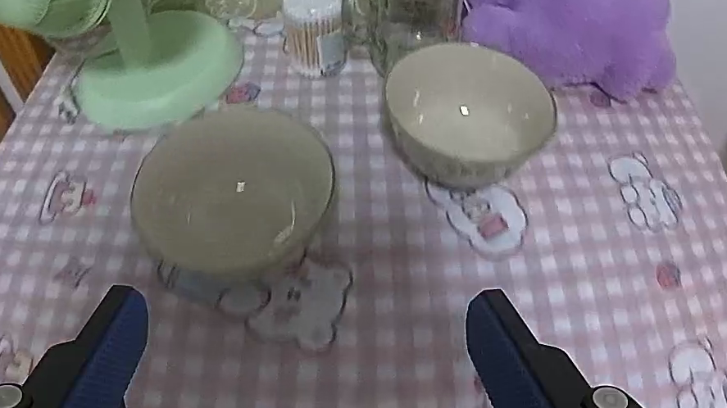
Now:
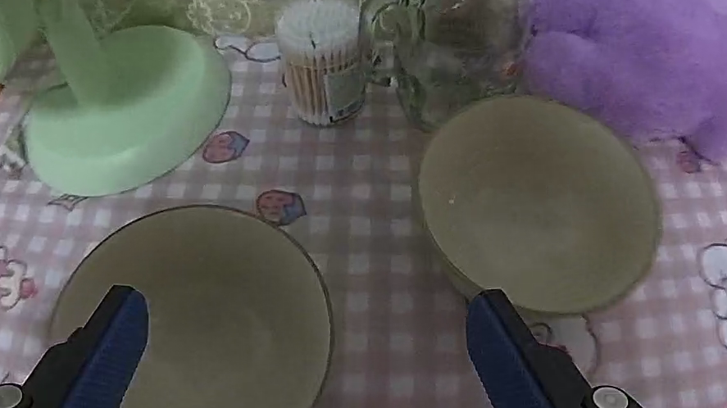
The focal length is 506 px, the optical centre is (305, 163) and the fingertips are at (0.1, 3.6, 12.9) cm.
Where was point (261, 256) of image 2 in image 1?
[282, 137]
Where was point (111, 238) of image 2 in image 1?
[165, 142]
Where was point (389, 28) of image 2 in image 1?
[363, 3]
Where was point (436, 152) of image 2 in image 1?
[399, 76]
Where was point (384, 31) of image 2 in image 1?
[360, 6]
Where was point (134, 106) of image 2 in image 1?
[169, 65]
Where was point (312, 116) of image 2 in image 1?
[307, 70]
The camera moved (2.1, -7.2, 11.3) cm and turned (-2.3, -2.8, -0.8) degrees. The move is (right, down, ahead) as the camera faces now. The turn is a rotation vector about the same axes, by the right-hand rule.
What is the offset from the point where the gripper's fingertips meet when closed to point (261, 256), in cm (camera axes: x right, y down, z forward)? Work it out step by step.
Same point in image 1: (282, 137)
Lens distortion: small
Corrected for the turn = (282, 137) rotated by (2.3, 2.8, 0.8) degrees = (307, 116)
Shift in y = 116 - 256 = -140 px
Pixels from centre = 116 - 163 = -47 px
Depth = (focal length × move down - pixels from centre × move ahead) / shift = (506 × (-7.2) - (-47) × 11.3) / (-140) = (-3643.2 - (-531.1)) / (-140) = -3112.1 / (-140) = 22.2 cm
Right of the camera = (x - centre x) × depth / focal length = (261 - 305) × 22.2 / 506 = -1.9 cm
Down from the camera = (y - centre y) × depth / focal length = (256 - 163) × 22.2 / 506 = 4.1 cm
Offset = (right, down, depth) - fingertips = (-1.9, 4.1, 22.2) - (0.1, 3.6, 12.9) = (-2.0, 0.5, 9.3) cm
Is that point where the fingertips would close? no
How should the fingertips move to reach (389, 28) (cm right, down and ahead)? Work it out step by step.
Same point in image 1: (363, 3)
Lens distortion: too large to triangulate
Depth by eye ≈ 28.4 cm
Right of the camera ≈ 4.9 cm
Down from the camera ≈ -7.9 cm
Offset = (right, down, depth) - fingertips = (4.9, -7.9, 28.4) - (0.1, 3.6, 12.9) = (4.8, -11.5, 15.5) cm
Is that point where the fingertips would close? no
